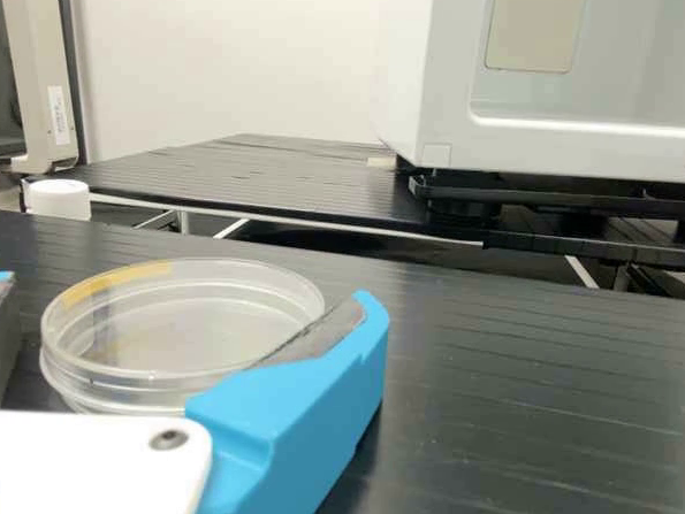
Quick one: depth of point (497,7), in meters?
0.323 meters
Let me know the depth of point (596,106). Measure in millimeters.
343 millimeters
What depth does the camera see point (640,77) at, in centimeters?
33.3 centimeters
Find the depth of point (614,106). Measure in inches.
13.5 inches
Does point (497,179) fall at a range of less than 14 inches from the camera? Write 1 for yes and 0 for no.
1
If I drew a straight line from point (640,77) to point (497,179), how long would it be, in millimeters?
168 millimeters
